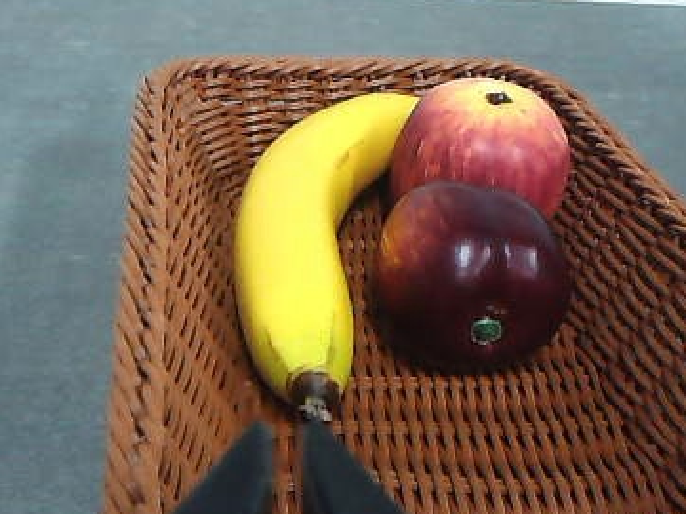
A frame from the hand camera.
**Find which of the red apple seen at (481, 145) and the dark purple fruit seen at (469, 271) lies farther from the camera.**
Of the red apple seen at (481, 145) and the dark purple fruit seen at (469, 271), the more distant from the viewpoint is the red apple.

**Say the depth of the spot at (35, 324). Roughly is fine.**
The spot at (35, 324) lies at roughly 0.32 m from the camera.

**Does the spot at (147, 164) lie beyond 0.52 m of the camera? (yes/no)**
No

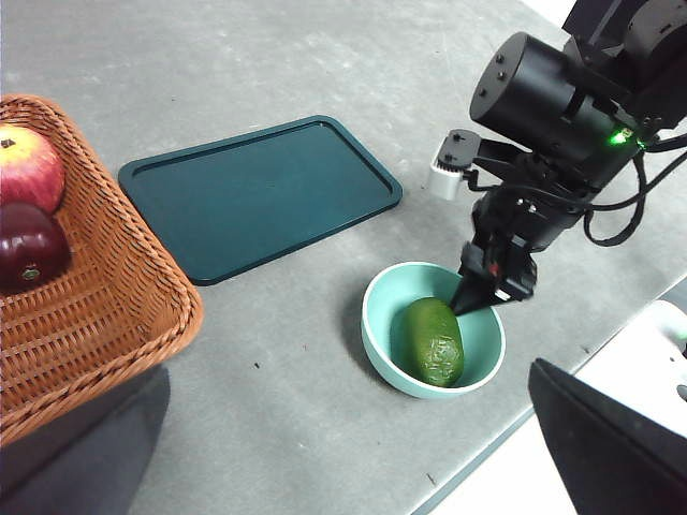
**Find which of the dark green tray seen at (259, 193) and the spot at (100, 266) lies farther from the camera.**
Of the dark green tray seen at (259, 193) and the spot at (100, 266), the more distant from the viewpoint is the dark green tray seen at (259, 193).

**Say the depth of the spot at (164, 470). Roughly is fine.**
The spot at (164, 470) lies at roughly 0.33 m from the camera.

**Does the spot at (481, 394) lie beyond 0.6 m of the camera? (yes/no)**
No

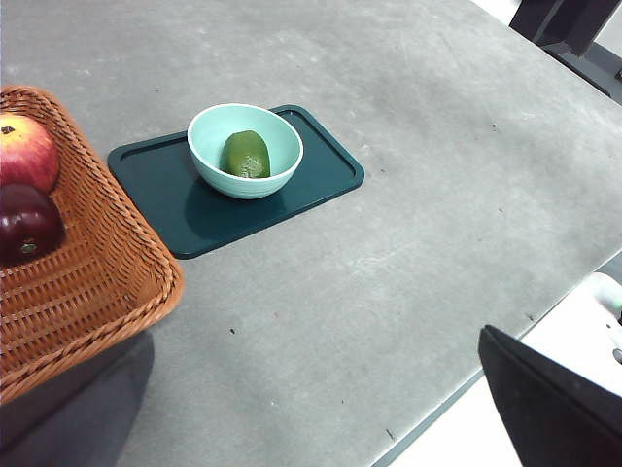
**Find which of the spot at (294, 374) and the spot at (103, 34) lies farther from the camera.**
Of the spot at (294, 374) and the spot at (103, 34), the more distant from the viewpoint is the spot at (103, 34).

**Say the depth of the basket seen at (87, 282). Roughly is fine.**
The basket seen at (87, 282) lies at roughly 0.38 m from the camera.

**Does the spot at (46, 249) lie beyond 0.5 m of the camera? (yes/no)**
No

